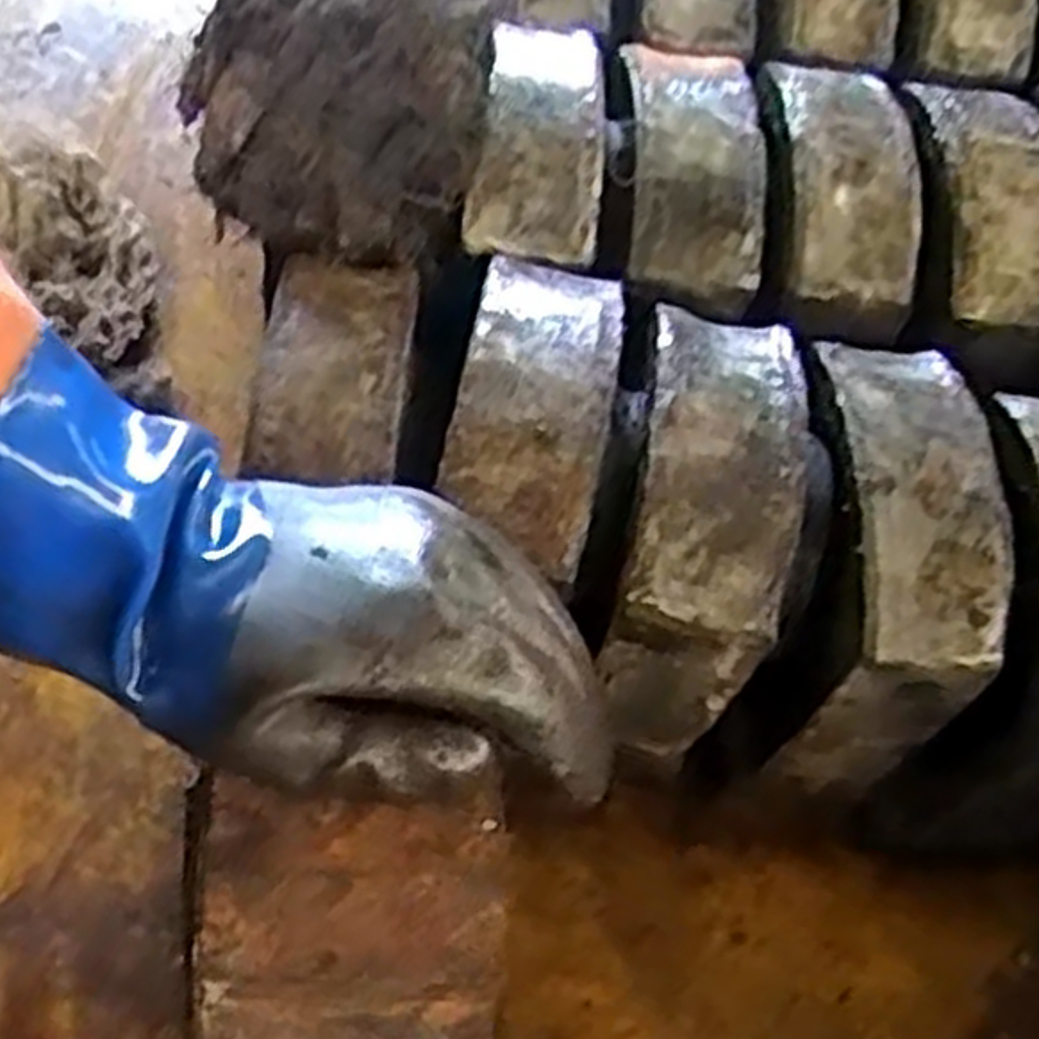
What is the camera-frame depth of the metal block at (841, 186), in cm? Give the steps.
Opposite edges: (839, 72), (855, 342)
Real span across the view ≈ 12.9 cm
Apparent span = sqrt((855 - 839)^2 + (342 - 72)^2) = 270 px
Focal length ≈ 1260 px
Distance from the camera = focal length * real span / apparent span = 1260 * 12.9 / 270 = 60.2 cm
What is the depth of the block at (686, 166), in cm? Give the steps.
Opposite edges: (695, 56), (700, 312)
Real span across the view ≈ 12.1 cm
Apparent span = sqrt((700 - 695)^2 + (312 - 56)^2) = 256 px
Distance from the camera = focal length * real span / apparent span = 1260 * 12.1 / 256 = 59.6 cm
